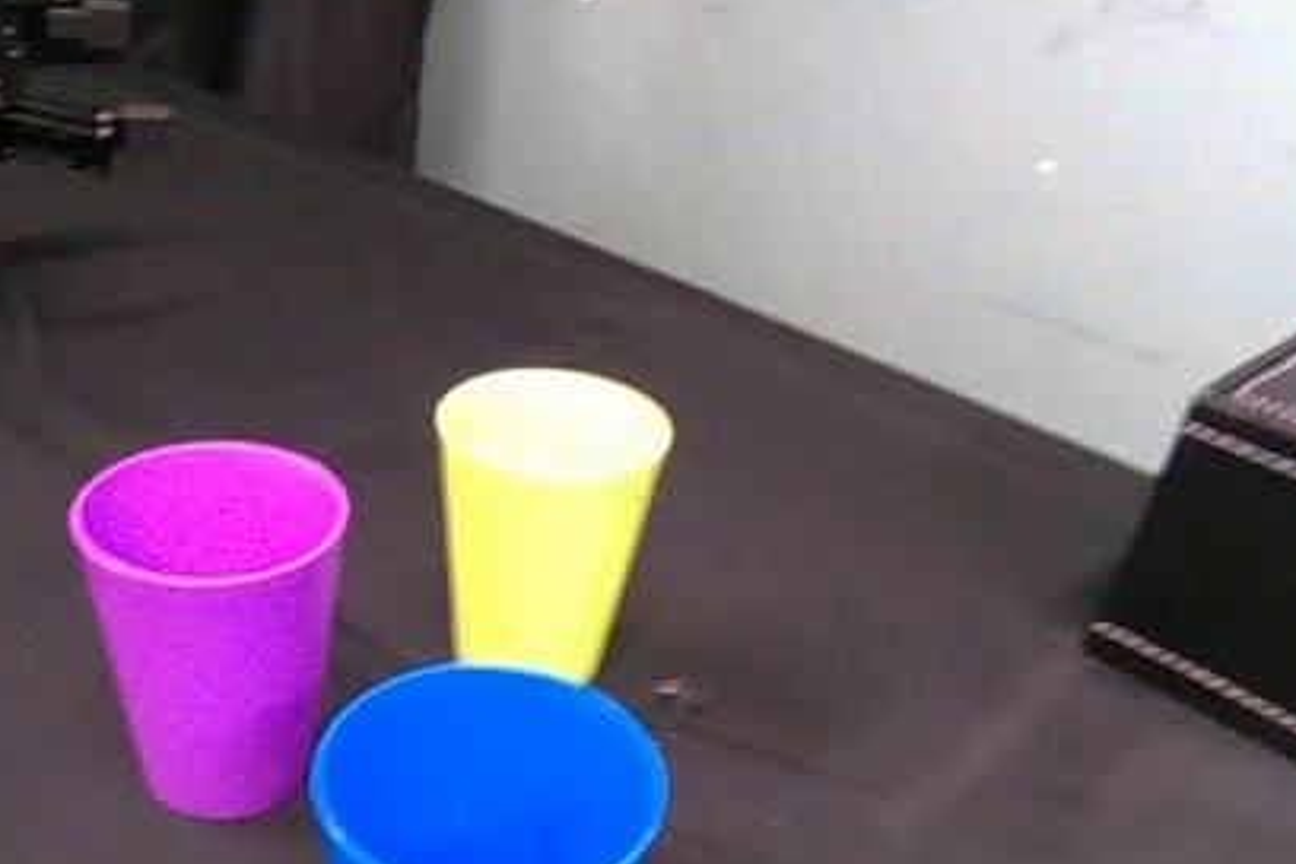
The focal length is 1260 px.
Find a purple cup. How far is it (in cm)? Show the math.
Pixel: (208, 541)
Endpoints: (209, 443), (209, 817)
Span in the image = 817 − 443 = 374 px
Actual span ≈ 9.5 cm
Depth = focal length × actual span ÷ span in the image = 1260 × 9.5 ÷ 374 = 32.0 cm
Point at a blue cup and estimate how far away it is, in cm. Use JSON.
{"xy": [490, 795], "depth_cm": 27.0}
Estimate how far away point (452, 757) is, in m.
0.26
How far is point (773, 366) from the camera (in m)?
0.58
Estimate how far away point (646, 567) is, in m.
0.43
